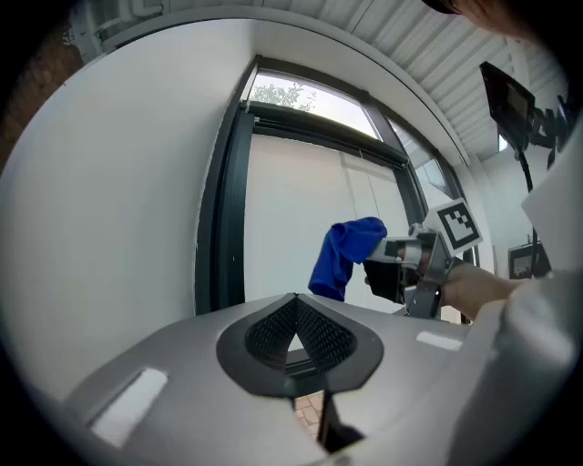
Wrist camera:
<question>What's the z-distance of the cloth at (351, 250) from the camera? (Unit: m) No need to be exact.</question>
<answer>0.16</answer>
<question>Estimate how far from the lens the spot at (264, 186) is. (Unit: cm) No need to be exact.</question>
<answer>41</answer>
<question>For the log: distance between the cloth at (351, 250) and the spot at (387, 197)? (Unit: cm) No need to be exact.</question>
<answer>62</answer>
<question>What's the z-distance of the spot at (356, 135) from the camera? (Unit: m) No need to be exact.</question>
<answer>0.48</answer>
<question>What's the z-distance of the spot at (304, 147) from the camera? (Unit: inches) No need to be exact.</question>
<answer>20</answer>
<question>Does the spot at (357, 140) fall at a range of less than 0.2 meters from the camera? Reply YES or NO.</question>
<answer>NO.</answer>
